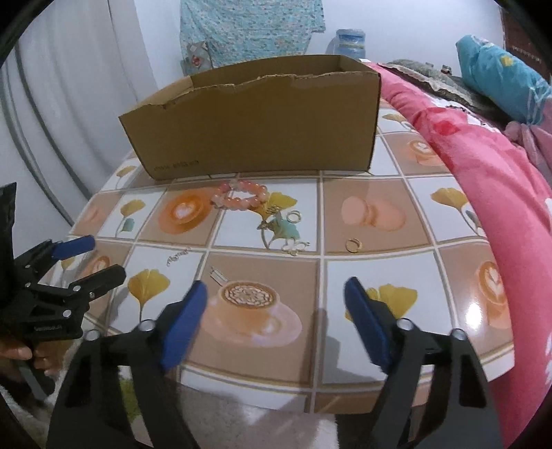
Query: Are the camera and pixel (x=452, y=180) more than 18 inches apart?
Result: no
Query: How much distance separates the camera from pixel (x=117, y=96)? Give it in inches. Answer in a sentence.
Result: It's about 41.1 inches away.
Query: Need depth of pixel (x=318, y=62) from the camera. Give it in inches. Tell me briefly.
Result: Close to 11.4 inches.
